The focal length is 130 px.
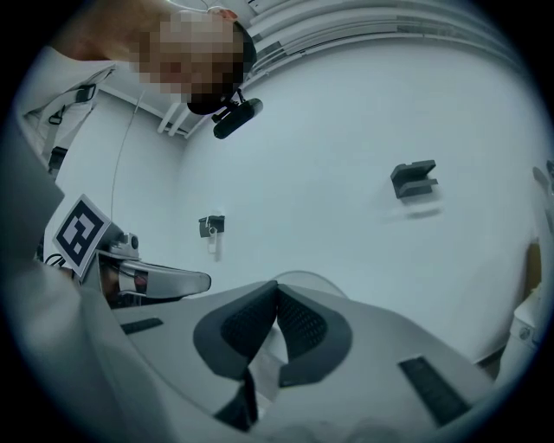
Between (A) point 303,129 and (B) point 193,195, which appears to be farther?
(B) point 193,195

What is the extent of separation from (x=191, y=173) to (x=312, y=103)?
1378 mm

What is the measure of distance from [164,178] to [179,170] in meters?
0.260

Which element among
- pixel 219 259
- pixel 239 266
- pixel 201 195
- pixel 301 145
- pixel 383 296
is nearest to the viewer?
pixel 383 296

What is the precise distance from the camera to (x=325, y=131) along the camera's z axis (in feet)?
1.886

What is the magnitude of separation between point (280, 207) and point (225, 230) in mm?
425

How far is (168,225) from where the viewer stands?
4.428 ft

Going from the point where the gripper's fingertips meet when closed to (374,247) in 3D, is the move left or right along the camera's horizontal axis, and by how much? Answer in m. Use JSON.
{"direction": "right", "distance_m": 0.366}

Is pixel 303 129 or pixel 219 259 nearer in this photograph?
pixel 303 129

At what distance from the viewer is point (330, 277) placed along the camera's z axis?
47.5 cm

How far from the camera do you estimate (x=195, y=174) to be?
4.001 ft

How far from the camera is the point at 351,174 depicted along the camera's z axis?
0.493 m

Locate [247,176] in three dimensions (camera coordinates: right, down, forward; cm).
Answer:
(-19.6, -26.0, 79.3)

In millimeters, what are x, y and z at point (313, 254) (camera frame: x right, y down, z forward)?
(151, 156, 525)

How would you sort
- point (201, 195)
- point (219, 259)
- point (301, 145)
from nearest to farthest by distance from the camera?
point (301, 145) < point (219, 259) < point (201, 195)

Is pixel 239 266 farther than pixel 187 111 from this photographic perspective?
No

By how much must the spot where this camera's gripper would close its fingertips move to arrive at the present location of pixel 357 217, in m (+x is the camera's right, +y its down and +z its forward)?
(0.318, -0.054, 0.353)

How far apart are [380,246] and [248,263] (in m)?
0.634

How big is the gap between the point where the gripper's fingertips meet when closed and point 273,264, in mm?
536

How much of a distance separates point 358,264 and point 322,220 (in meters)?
0.227

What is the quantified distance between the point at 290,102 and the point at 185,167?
1.483 meters

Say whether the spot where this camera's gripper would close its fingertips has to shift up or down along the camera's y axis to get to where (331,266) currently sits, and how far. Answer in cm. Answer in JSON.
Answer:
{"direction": "down", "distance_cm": 14.4}

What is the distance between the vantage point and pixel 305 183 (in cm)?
59.0

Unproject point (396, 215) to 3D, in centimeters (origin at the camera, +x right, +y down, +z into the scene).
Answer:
(44.3, -0.7, 38.5)

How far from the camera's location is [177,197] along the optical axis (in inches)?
56.31

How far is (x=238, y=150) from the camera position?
35.27 inches

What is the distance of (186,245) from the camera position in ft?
3.631
